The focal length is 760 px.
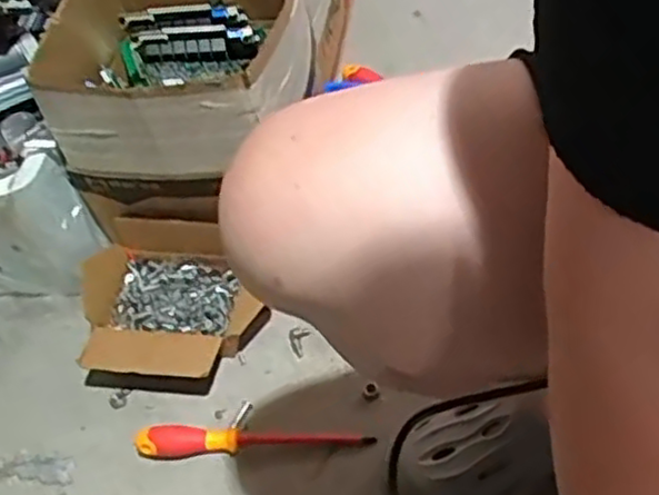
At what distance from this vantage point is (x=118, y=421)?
0.86 meters

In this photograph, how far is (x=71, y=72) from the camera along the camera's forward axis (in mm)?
870

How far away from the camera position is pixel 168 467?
824 mm

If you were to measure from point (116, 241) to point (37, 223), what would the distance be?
0.10m

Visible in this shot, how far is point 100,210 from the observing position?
0.91 meters

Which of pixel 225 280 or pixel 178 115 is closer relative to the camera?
pixel 178 115

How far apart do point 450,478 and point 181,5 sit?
594mm

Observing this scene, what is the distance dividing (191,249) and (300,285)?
54.8 centimetres

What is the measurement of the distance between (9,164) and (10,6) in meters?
0.17

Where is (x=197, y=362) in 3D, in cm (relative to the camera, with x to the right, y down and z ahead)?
(-14.3, 12.5, 84.4)

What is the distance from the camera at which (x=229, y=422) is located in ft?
2.76

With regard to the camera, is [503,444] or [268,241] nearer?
[268,241]

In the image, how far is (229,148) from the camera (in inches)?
32.10

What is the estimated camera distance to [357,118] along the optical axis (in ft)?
1.33

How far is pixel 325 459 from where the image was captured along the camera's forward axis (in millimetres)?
809

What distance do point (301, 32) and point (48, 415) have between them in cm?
51.3

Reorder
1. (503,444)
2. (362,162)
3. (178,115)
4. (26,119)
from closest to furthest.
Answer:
(362,162) → (503,444) → (178,115) → (26,119)

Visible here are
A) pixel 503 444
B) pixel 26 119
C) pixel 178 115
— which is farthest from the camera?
pixel 26 119

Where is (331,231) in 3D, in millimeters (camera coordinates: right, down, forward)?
(2, -8, 385)

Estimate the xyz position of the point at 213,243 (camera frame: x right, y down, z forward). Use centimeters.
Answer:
(-13.6, -0.5, 91.9)

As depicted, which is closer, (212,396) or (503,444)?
(503,444)

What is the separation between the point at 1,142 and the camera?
0.84m

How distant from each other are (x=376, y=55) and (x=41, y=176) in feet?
1.90
